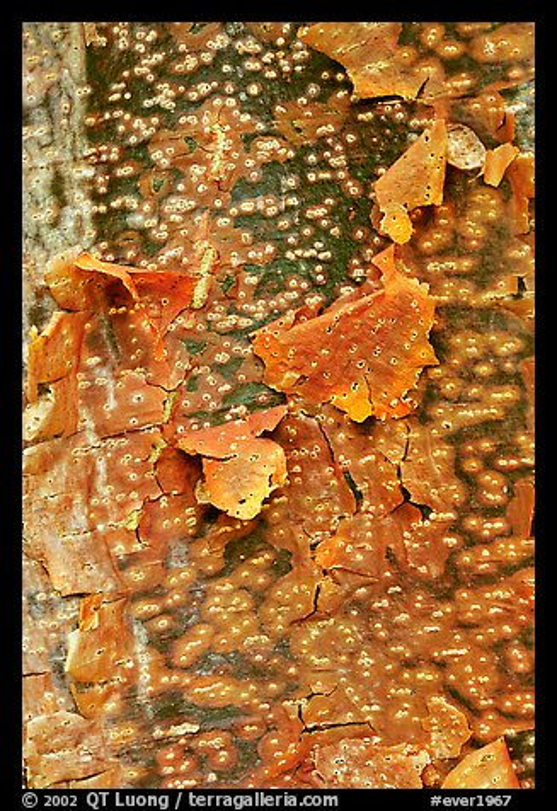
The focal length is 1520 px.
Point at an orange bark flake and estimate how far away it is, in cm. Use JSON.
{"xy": [355, 350], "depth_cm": 55.6}
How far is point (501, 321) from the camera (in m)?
0.56
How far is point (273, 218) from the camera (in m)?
0.56
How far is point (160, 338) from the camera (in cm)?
56.0
